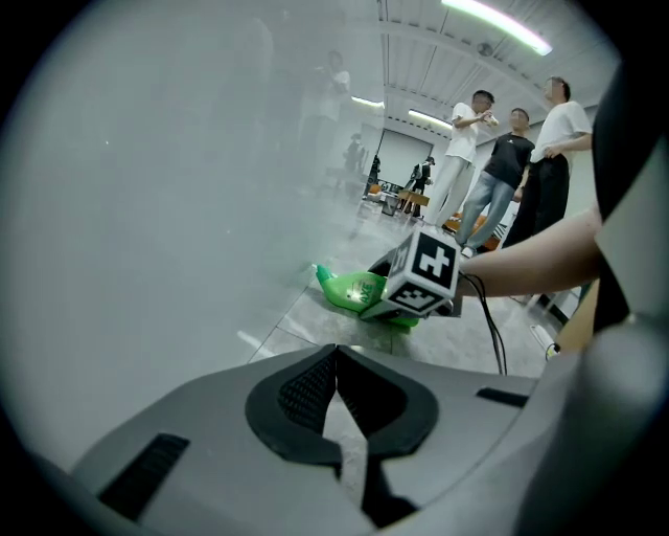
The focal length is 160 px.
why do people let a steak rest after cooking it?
resting helps the meat hold on to its juices when it's cut.
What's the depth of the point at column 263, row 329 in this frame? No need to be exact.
22 centimeters
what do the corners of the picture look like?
dark, with heavy black vignetting
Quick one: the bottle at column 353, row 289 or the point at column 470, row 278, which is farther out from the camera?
the bottle at column 353, row 289
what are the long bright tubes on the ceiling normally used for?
lighting up the room
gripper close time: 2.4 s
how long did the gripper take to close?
the gripper took 2.4 s to close.
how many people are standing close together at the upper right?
three
